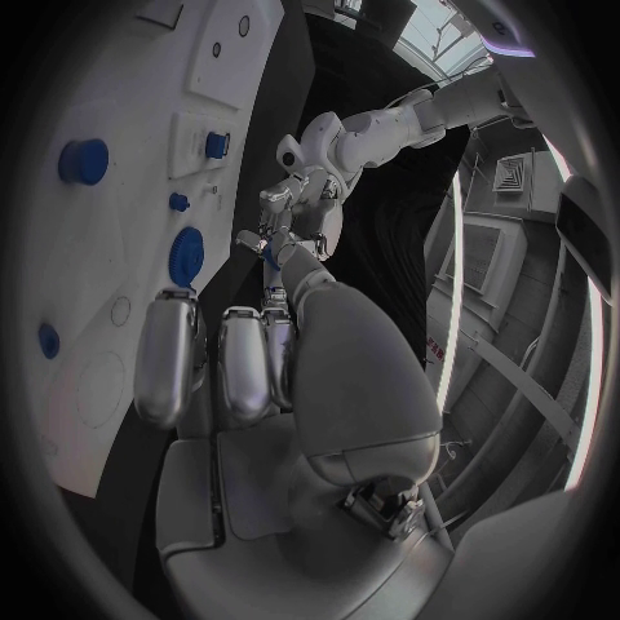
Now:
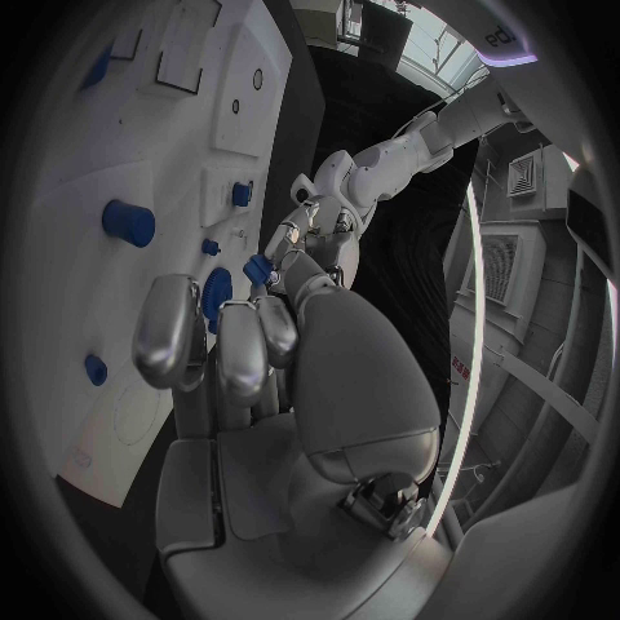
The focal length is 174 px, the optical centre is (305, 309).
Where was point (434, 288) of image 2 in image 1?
[414, 269]
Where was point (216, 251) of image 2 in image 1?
[185, 206]
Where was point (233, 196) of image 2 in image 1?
[206, 147]
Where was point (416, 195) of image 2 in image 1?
[402, 175]
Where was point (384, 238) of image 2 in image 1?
[366, 213]
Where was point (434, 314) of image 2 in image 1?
[413, 294]
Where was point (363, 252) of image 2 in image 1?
[345, 225]
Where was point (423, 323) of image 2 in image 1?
[401, 301]
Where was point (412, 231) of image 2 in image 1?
[396, 210]
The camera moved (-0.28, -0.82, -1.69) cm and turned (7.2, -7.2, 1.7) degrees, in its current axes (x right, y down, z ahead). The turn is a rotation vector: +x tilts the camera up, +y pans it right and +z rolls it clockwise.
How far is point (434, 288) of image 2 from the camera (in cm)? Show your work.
Match in image 1: (414, 269)
Lens distortion: too large to triangulate
Depth by eye ≈ 115.2 cm
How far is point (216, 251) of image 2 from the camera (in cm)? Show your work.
Match in image 1: (185, 206)
Lens distortion: too large to triangulate
Depth by eye ≈ 17.5 cm
